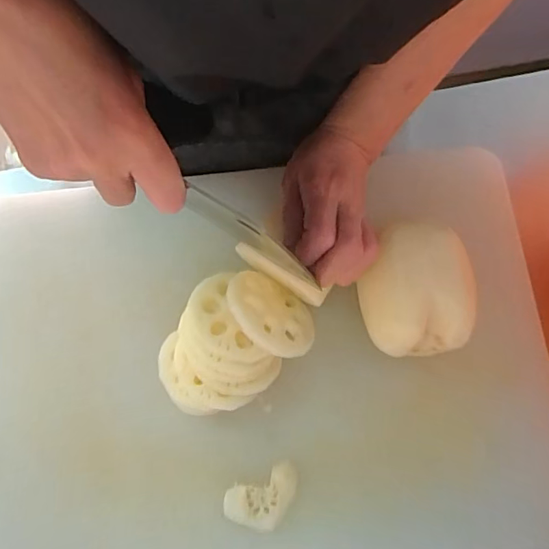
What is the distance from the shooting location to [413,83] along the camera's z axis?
1.116ft

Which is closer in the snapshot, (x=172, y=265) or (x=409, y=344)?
(x=409, y=344)

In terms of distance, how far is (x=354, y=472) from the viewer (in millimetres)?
365

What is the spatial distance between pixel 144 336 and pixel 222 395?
0.085 metres

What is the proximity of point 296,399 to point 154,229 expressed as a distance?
17.8cm

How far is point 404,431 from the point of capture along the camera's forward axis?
1.242 feet

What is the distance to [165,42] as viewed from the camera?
194 millimetres

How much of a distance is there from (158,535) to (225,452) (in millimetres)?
72

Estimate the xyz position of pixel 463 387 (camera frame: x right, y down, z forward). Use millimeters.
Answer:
(149, 89, 385)

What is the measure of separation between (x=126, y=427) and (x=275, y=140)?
0.247m

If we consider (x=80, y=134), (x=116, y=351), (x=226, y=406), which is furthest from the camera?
(x=116, y=351)

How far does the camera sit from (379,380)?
0.388 metres

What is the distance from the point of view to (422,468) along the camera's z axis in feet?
1.212

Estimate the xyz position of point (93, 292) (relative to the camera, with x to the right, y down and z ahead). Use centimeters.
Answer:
(-14.8, 1.5, 40.2)

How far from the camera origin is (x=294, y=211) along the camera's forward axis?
13.11 inches

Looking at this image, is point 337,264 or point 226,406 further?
point 226,406

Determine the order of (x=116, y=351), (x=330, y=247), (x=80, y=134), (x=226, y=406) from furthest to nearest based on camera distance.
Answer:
(x=116, y=351) → (x=226, y=406) → (x=330, y=247) → (x=80, y=134)

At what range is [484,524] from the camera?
0.352 m

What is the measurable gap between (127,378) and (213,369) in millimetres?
79

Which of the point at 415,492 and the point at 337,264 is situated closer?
the point at 337,264

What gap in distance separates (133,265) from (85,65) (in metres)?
0.205

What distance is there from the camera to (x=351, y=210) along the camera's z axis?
31.9 centimetres

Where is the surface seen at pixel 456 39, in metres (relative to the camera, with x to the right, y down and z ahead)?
(0.120, -0.156, 0.325)
